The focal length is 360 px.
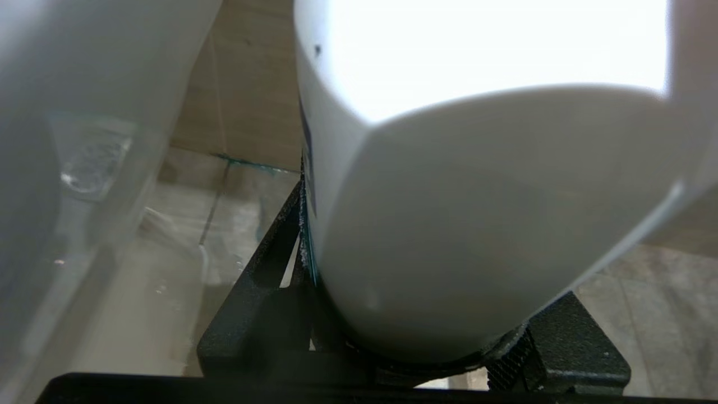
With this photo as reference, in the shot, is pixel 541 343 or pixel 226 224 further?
pixel 226 224

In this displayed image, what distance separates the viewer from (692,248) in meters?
0.62

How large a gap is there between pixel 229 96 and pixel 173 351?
0.990 feet

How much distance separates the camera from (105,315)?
1.308 ft

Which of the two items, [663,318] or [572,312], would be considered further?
[663,318]

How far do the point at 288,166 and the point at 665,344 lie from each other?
0.60 m

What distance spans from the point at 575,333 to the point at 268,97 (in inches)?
16.76

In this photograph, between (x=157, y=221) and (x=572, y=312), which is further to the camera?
(x=157, y=221)

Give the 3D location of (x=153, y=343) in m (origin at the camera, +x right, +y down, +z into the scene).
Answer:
(-0.230, 0.156, 0.398)

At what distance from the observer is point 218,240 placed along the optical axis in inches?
19.20

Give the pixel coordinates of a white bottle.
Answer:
[483,224]

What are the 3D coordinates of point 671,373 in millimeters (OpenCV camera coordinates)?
(419, 231, 485)

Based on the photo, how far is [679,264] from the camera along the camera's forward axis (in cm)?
61.2

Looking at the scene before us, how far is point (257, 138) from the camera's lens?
506 millimetres

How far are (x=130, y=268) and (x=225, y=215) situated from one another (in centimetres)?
13.0

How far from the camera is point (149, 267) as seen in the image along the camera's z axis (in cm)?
44.2

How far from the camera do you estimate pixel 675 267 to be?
60.6 cm

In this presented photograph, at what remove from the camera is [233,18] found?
349 millimetres
